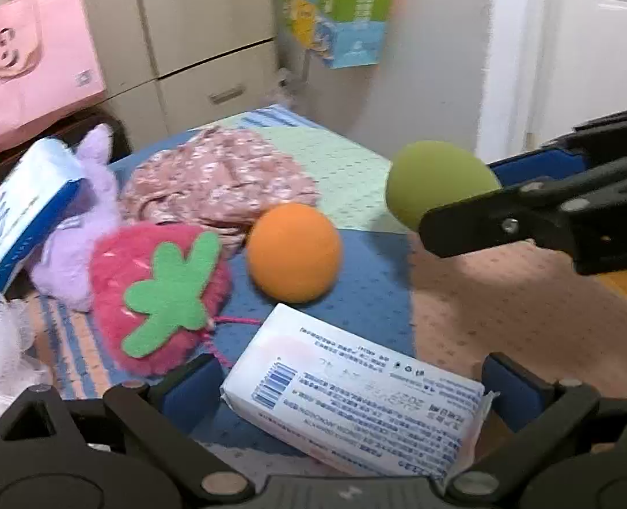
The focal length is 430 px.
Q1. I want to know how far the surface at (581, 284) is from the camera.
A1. 181 millimeters

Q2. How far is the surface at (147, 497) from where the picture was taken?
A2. 53 millimeters

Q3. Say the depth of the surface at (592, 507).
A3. 45 millimeters

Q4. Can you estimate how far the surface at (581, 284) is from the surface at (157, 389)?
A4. 190 millimeters

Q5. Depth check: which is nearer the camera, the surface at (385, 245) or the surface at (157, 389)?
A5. the surface at (157, 389)

